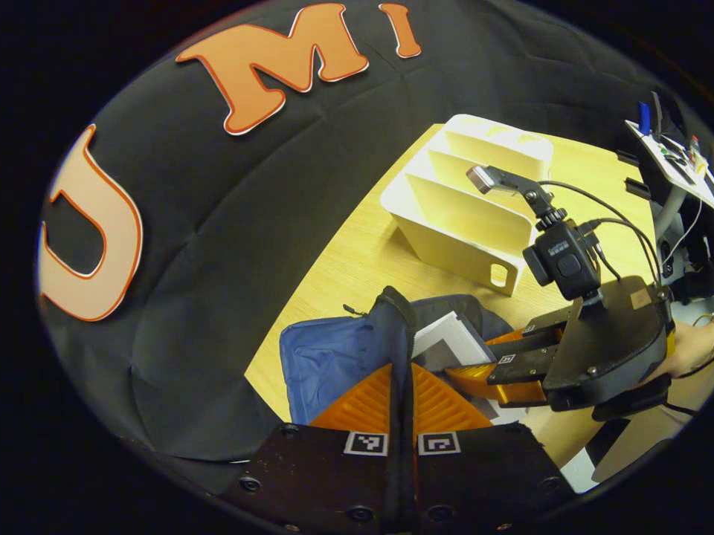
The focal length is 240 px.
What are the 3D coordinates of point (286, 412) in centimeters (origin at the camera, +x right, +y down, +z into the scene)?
(-19.2, 40.4, 47.1)

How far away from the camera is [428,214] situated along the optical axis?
46.6 centimetres

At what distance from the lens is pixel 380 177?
0.67 m

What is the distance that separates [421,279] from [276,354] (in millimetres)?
427

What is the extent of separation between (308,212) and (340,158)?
165 mm

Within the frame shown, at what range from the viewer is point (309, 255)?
1.988 feet

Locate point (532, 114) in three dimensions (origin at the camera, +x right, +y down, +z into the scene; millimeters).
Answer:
(705, -768, 598)

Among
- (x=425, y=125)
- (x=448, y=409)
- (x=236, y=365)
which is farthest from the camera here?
(x=425, y=125)

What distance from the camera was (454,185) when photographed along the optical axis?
0.44m

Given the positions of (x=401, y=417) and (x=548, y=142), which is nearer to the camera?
(x=401, y=417)

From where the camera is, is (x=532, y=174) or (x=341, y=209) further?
(x=341, y=209)

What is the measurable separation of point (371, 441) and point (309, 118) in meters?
0.52

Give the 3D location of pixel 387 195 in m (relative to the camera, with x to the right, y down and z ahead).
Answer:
(0.046, -0.135, 0.369)

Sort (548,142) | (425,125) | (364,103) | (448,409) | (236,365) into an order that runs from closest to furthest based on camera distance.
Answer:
1. (448,409)
2. (548,142)
3. (364,103)
4. (236,365)
5. (425,125)

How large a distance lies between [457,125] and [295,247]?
49.2 centimetres

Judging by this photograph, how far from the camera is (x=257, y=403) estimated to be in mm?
546

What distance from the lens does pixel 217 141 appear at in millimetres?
274

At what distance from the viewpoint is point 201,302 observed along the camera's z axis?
39.4cm

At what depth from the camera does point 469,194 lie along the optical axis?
328 mm

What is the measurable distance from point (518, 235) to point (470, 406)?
36.2 centimetres

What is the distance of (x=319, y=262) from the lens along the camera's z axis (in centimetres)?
62.9

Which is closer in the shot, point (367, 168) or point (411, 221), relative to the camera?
point (411, 221)

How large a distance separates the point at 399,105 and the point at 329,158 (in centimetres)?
29.8
